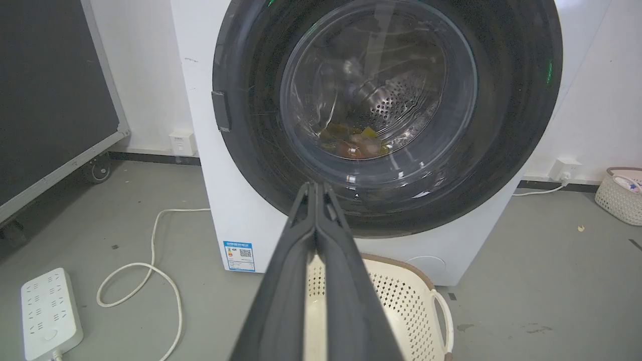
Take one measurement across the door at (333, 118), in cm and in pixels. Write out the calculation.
Physical span: about 49.0 cm
Edges: (216, 118), (549, 118)
Span in the image = 549 - 216 = 333 px
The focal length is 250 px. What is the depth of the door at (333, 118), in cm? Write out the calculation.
Distance = focal length * physical span / span in the image = 250 * 49.0 / 333 = 36.8 cm
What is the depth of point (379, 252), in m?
0.57
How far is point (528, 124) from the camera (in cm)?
34.5
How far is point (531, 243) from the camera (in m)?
0.81
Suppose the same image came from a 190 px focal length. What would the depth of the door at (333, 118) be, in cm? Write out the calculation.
Distance = focal length * physical span / span in the image = 190 * 49.0 / 333 = 28.0 cm
